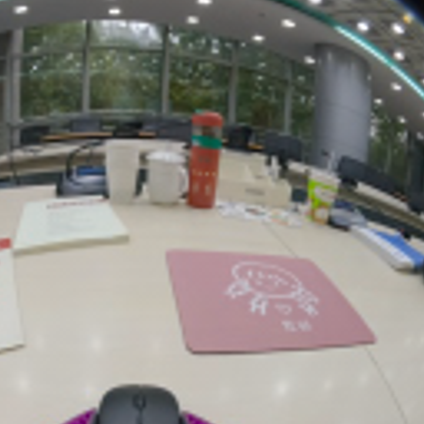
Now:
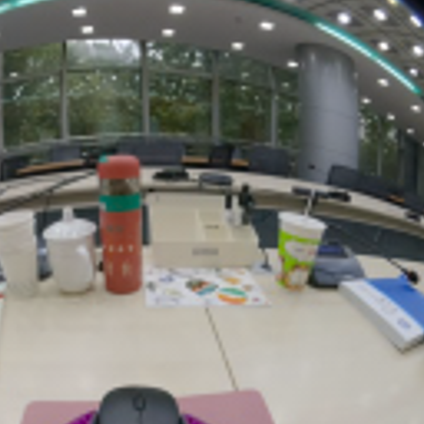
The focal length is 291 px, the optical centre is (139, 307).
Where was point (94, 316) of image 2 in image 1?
[188, 216]
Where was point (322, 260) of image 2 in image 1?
[337, 210]
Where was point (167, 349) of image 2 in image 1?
[247, 235]
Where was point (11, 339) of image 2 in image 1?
[128, 223]
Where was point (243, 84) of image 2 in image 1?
[259, 74]
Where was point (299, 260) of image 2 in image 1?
[323, 200]
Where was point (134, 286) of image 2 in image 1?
[210, 204]
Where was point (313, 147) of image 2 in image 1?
[324, 139]
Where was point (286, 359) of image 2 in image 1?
[322, 251]
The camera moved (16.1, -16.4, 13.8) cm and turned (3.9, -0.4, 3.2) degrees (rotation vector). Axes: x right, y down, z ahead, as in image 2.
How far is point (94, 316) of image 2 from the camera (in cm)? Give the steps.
Match in image 1: (188, 216)
Lens distortion: small
With the camera's turn undone = (188, 216) rotated by (-3.9, 0.4, -3.2) degrees = (185, 235)
Parallax in x = 185 − 94 = 91 px
Pixels from centre = 185 − 139 = 46 px
Depth = (focal length × move right − pixels from centre × move ahead) ÷ parallax = (291 × 16.1 − 46 × 13.8) ÷ 91 = (4685.1 − 634.8) ÷ 91 = 4050.3 ÷ 91 = 44.5 cm
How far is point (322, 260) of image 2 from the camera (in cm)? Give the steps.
Match in image 1: (337, 210)
Lens distortion: too large to triangulate
Depth by eye ≈ 52.4 cm
